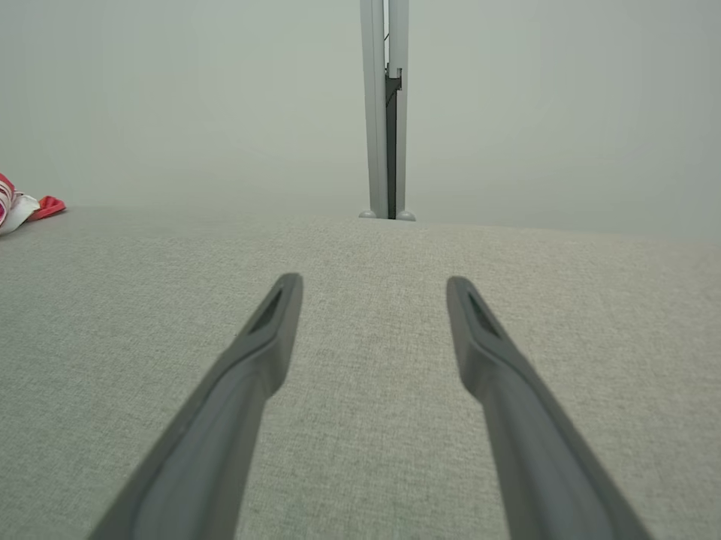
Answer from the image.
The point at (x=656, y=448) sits seven inches from the camera.
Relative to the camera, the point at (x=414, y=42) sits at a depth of twenty-three inches.
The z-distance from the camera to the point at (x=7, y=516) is seven inches.
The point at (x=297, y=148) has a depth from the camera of twenty-eight inches.
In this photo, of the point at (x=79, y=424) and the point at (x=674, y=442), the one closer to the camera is the point at (x=674, y=442).
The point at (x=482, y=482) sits seven inches from the camera.
